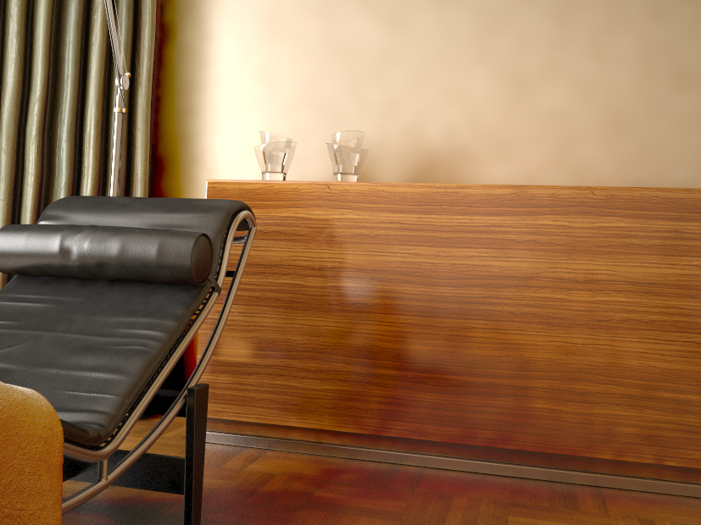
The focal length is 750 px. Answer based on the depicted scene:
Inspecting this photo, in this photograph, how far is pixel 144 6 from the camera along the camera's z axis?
2.87 metres

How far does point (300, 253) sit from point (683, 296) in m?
1.19

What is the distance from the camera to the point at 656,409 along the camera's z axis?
2.25 metres

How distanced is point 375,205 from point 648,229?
833mm

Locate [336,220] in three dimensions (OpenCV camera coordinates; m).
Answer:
(-0.05, -0.14, 2.47)

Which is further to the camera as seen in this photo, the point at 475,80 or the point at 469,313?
the point at 475,80

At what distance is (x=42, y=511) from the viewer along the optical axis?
118 cm

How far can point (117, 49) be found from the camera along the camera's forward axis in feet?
7.59

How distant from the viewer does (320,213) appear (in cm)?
249

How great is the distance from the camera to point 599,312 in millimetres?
2286

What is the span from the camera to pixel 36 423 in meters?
1.18

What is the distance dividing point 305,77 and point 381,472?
5.04 feet

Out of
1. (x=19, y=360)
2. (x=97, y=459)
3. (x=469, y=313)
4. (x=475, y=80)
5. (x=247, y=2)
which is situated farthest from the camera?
(x=247, y=2)

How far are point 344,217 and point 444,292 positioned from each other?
0.41 m

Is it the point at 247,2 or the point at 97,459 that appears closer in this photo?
the point at 97,459

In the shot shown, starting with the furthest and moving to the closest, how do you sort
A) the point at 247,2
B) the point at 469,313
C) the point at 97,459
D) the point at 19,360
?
the point at 247,2, the point at 469,313, the point at 19,360, the point at 97,459

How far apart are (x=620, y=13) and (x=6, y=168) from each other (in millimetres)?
2294

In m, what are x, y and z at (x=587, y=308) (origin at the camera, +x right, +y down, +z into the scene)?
(0.72, 0.14, 2.29)

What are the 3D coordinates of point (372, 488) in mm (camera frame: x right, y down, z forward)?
(62, 638, 2189)

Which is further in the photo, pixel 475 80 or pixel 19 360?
pixel 475 80

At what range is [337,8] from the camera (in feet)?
9.59

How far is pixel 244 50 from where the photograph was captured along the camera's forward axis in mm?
3016

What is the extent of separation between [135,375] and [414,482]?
102 centimetres
